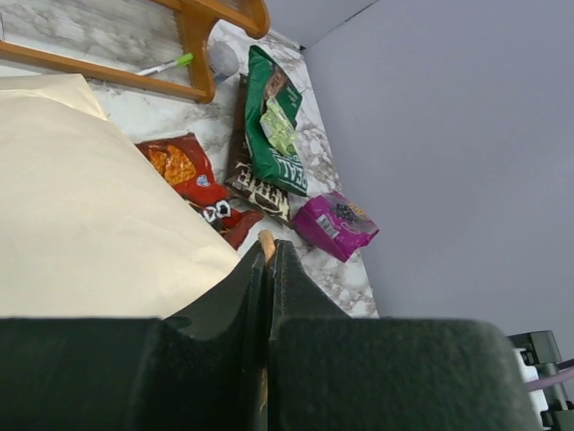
Is the purple packet near <336, 226> too wide to fit between gripper fingers opened all the way to 0.08 m? Yes
In the wrist camera image, does the brown packet near <245, 186> need to be moved right or left to be at the purple packet near <336, 226>? right
